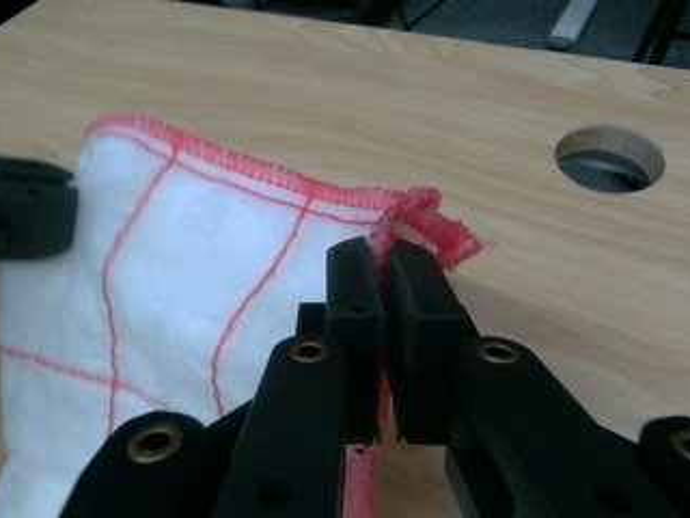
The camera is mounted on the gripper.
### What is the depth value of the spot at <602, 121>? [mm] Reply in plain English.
Estimated at 255 mm.

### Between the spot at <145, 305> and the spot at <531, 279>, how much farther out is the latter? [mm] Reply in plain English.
Roughly 78 mm farther from the camera.

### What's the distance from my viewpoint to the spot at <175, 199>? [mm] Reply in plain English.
Its depth is about 132 mm.

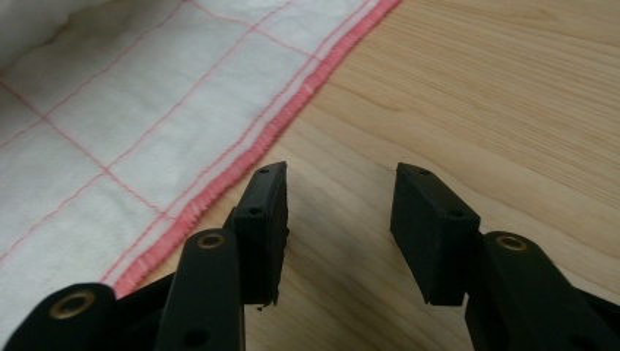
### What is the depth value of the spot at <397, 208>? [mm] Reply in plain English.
Estimated at 91 mm.

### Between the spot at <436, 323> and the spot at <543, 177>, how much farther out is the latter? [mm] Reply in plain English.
Roughly 21 mm farther from the camera.

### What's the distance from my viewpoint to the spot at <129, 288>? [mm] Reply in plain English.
Its depth is about 103 mm.

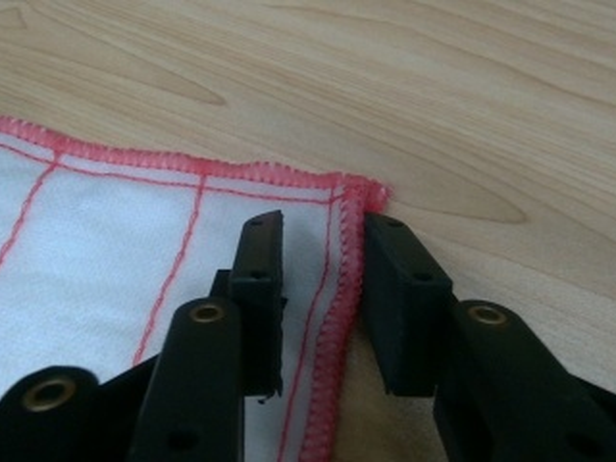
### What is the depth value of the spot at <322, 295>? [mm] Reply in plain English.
Estimated at 92 mm.

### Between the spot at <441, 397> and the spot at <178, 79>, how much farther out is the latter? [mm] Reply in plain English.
Roughly 68 mm farther from the camera.

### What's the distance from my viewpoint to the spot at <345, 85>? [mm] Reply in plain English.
Its depth is about 140 mm.

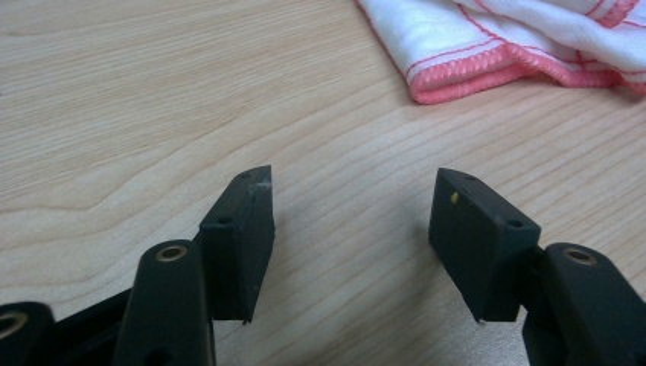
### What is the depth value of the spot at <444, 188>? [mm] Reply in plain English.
Estimated at 86 mm.

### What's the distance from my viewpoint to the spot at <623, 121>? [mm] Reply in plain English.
Its depth is about 132 mm.

